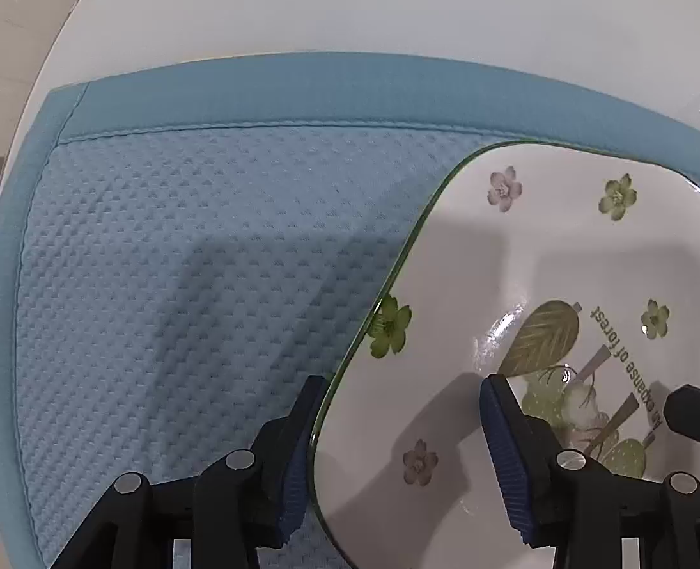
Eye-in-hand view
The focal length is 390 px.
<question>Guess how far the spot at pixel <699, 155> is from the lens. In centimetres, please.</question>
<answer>13.7 centimetres.</answer>
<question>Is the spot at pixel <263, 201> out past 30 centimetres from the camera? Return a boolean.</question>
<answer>False</answer>
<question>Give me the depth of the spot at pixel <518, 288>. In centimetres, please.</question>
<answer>11.6 centimetres.</answer>
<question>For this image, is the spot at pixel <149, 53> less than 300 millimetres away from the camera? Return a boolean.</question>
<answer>True</answer>
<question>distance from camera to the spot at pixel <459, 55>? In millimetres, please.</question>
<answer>141 millimetres.</answer>
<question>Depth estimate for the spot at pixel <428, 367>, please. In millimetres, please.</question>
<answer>108 millimetres.</answer>
